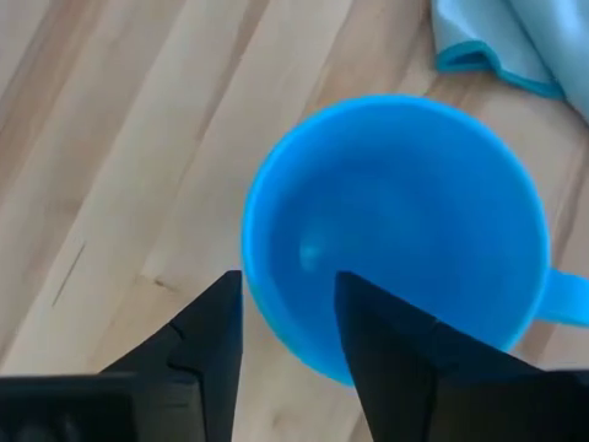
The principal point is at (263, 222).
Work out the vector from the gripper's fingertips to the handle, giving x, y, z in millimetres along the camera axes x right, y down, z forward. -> (84, 6, 8)
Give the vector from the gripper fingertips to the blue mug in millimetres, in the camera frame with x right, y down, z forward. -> (43, -27, 53)
